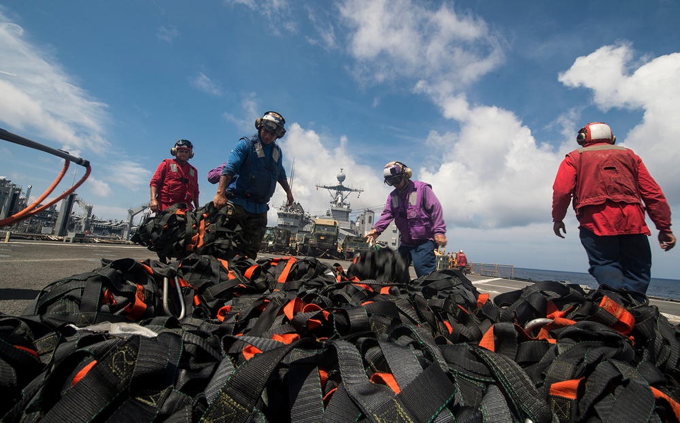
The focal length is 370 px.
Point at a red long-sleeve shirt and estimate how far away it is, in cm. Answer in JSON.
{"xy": [610, 208], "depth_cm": 255.2}
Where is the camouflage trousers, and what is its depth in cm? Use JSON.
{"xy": [250, 229], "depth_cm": 340.7}
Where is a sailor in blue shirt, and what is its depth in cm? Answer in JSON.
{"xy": [253, 179], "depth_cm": 335.4}
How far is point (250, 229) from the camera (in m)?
3.409
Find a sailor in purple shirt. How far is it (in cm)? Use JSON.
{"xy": [412, 217], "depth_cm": 366.2}
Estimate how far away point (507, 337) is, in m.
1.504
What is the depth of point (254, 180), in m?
3.359
